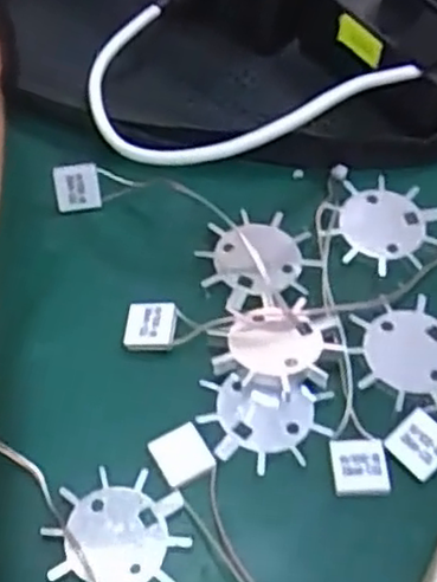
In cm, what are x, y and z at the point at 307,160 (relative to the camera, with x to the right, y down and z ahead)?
(3.2, -4.8, 31.1)

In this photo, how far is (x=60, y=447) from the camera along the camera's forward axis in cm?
24.6

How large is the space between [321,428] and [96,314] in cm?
8.3

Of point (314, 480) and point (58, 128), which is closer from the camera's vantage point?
point (314, 480)

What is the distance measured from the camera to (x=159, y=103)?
338 millimetres

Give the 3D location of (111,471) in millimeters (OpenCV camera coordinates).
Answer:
(-32, 54, 242)

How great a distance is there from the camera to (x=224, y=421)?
0.827 feet

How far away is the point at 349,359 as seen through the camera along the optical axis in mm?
265

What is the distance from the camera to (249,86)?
1.120ft

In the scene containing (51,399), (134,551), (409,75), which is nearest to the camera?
(134,551)

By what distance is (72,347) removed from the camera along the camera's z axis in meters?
0.268

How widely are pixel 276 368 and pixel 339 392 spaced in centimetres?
2.2

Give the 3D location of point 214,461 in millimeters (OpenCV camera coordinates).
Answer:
(-1, 51, 246)

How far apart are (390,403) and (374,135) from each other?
0.103 meters

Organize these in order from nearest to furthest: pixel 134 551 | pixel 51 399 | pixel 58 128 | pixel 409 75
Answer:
pixel 134 551
pixel 51 399
pixel 409 75
pixel 58 128

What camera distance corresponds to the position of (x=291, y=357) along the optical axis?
0.838 ft

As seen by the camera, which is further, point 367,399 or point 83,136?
point 83,136

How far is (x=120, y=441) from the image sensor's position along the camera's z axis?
248 millimetres

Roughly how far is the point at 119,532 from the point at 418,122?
17.8cm

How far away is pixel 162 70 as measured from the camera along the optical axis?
13.35 inches

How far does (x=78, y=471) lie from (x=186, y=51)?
0.183 metres

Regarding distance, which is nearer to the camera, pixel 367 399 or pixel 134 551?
pixel 134 551

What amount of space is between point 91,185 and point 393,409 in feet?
0.424
